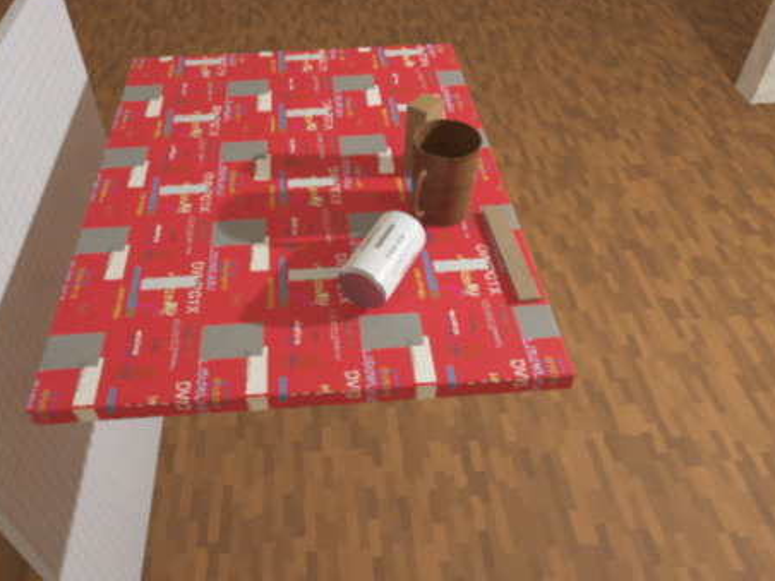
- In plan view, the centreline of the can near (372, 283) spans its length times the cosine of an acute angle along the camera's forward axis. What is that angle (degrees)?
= 24
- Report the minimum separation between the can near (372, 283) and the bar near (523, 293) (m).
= 0.103
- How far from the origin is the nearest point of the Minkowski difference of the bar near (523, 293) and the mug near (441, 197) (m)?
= 0.019
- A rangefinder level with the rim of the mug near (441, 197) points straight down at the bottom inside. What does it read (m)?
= 0.119
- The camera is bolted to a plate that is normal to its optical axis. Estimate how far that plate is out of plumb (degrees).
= 48
